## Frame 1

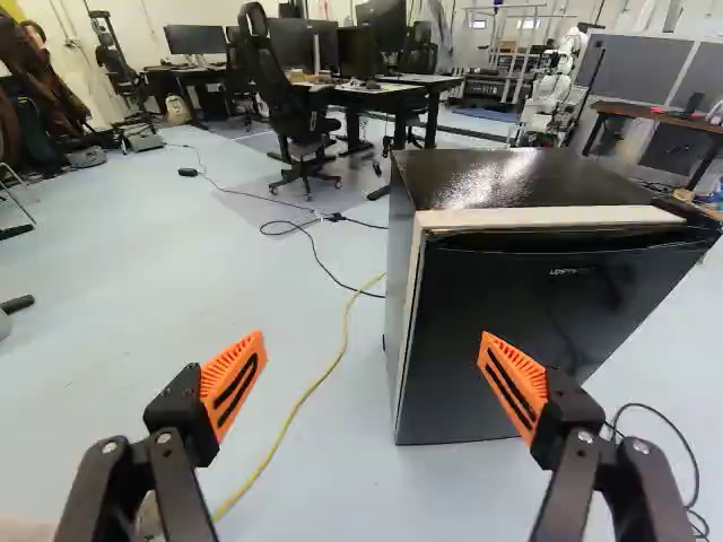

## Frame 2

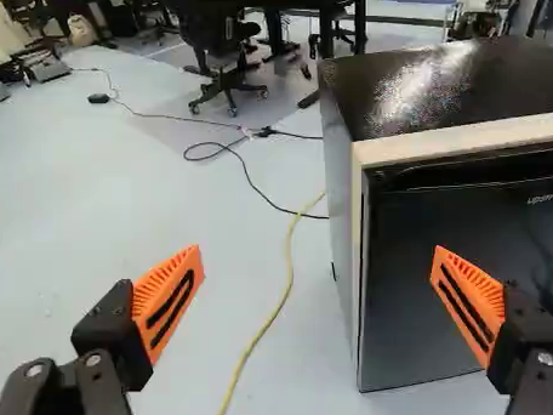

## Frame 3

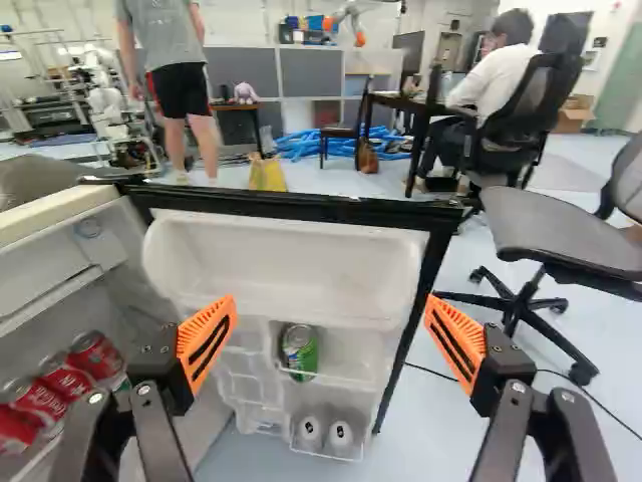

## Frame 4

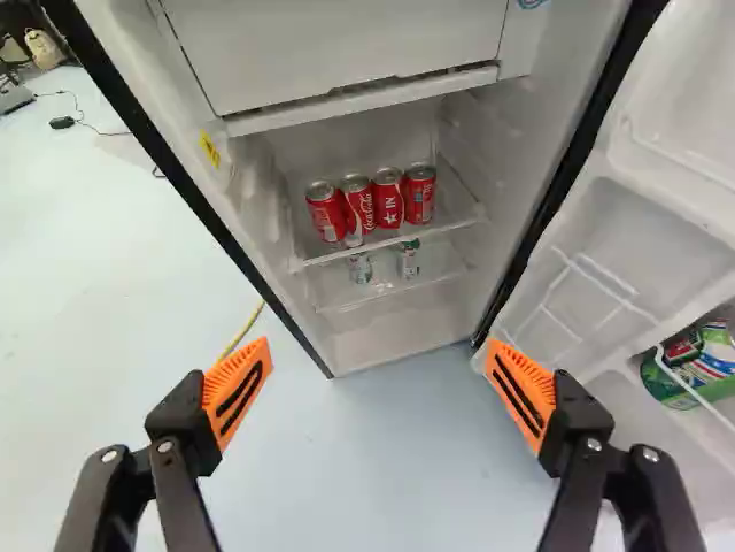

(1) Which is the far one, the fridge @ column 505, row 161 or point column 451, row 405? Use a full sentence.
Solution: Looking at the fridge @ column 505, row 161 and point column 451, row 405, the one further back is point column 451, row 405.
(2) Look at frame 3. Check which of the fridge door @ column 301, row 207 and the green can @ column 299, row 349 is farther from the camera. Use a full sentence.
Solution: When the fridge door @ column 301, row 207 and the green can @ column 299, row 349 are compared by camera distance, the farther is the green can.
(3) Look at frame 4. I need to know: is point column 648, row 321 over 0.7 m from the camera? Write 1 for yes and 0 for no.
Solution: 0
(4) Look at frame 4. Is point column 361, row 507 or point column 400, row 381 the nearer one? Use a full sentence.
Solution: Of the two, point column 361, row 507 and point column 400, row 381, the one nearest the camera is point column 361, row 507.
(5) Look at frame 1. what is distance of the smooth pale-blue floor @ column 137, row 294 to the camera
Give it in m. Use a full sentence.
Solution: From the lens, the smooth pale-blue floor @ column 137, row 294 is about 1.42 m away.
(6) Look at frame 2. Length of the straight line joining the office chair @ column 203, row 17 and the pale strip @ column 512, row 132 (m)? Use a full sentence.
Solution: The distance separating the office chair @ column 203, row 17 and the pale strip @ column 512, row 132 is roughly 2.00 m.
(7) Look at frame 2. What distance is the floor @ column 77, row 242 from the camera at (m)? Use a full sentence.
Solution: The distance between the camera and the floor @ column 77, row 242 comes out to 1.53 m.
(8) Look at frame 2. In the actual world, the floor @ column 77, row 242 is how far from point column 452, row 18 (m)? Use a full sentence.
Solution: Going straight from the floor @ column 77, row 242 to point column 452, row 18 covers 3.31 m.
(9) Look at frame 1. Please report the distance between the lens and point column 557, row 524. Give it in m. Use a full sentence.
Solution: The distance from the camera to point column 557, row 524 is 0.08 m.
